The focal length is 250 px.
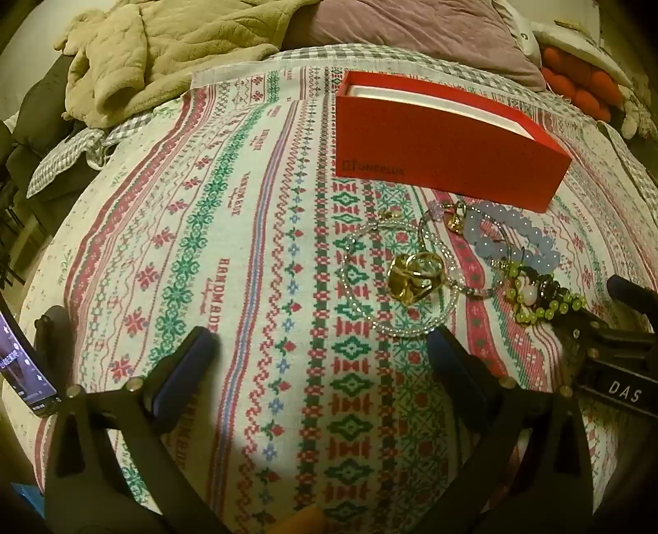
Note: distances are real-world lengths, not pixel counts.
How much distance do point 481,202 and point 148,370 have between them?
0.23m

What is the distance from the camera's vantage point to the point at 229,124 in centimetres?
24.0

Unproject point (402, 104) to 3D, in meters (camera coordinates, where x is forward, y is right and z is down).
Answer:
(0.119, 0.048, -0.088)

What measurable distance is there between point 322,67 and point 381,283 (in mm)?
341

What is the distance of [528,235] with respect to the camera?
0.13 m

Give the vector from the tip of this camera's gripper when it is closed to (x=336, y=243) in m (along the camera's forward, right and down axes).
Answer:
(0.002, 0.010, -0.043)

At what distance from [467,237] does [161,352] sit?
0.583ft

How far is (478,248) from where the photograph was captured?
0.419 feet

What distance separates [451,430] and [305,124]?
0.25 m

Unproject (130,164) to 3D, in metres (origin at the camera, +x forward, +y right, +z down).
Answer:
(0.253, -0.253, -0.127)

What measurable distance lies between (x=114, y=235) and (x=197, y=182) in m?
0.09

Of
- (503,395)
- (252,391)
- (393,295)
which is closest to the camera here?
(503,395)

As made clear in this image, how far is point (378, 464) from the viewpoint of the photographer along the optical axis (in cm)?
6.7

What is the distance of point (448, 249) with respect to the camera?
5.00 inches

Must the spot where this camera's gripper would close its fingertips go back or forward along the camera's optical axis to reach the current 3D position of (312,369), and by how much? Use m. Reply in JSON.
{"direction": "back", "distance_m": 0.038}

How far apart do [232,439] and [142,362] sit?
2.37 inches

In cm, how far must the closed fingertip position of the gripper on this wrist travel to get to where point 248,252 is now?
5.4

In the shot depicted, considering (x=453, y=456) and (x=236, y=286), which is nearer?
(x=453, y=456)

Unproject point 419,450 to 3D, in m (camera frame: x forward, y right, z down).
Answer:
(0.069, 0.038, 0.072)

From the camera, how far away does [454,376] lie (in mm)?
75

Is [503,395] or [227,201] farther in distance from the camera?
[227,201]

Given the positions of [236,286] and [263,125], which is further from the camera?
[263,125]

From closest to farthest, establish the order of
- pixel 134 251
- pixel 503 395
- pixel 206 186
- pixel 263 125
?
pixel 503 395 < pixel 134 251 < pixel 206 186 < pixel 263 125

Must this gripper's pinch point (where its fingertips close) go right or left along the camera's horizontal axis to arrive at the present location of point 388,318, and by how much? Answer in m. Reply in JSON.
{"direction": "right", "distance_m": 0.031}

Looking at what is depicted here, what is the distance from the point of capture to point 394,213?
141 millimetres

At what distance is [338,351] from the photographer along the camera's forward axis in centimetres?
9.7

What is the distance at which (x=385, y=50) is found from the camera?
1.166 feet
